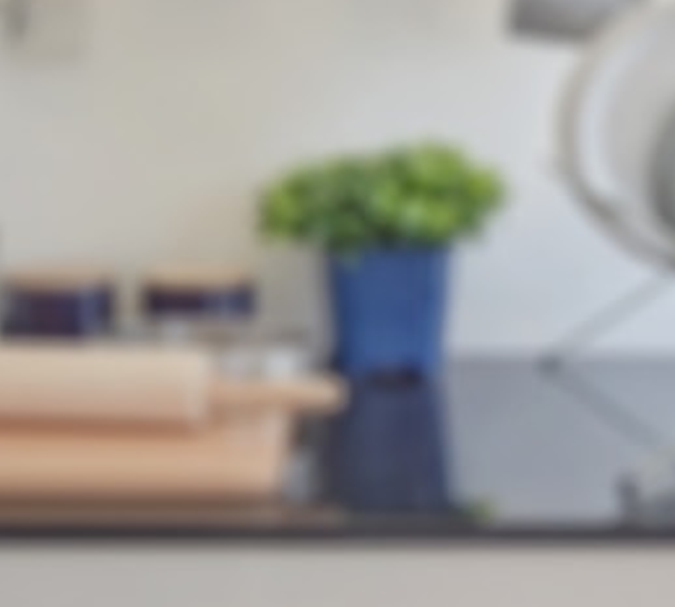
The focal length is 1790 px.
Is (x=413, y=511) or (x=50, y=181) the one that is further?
(x=50, y=181)

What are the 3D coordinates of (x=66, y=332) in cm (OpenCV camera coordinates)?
(-25, 3, 165)

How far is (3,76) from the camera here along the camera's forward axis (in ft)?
5.87

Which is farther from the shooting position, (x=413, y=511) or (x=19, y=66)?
(x=19, y=66)

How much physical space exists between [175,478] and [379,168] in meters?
0.48

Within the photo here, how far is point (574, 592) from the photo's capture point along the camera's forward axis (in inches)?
48.6

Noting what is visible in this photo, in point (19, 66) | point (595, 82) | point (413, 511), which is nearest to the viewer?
point (413, 511)

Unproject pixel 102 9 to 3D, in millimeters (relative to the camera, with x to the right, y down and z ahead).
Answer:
(-232, -292, 1781)

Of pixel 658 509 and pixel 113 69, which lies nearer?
pixel 658 509

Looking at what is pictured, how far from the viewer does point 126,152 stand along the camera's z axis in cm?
180

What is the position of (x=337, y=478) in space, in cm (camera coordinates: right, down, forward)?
(0, 13, 134)

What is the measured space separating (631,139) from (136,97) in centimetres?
53

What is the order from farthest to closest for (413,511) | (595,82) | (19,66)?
(19,66) > (595,82) > (413,511)

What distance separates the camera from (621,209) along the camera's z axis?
1.45 meters

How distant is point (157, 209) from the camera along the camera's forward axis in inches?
71.2

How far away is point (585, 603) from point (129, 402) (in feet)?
1.22

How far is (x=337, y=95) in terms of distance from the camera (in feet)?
5.89

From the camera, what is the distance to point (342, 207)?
5.40ft

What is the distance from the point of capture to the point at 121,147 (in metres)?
1.80

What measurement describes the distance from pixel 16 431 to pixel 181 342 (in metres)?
0.25

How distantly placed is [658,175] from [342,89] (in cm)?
42

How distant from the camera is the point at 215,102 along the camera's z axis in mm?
1795

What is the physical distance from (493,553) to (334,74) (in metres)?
0.70
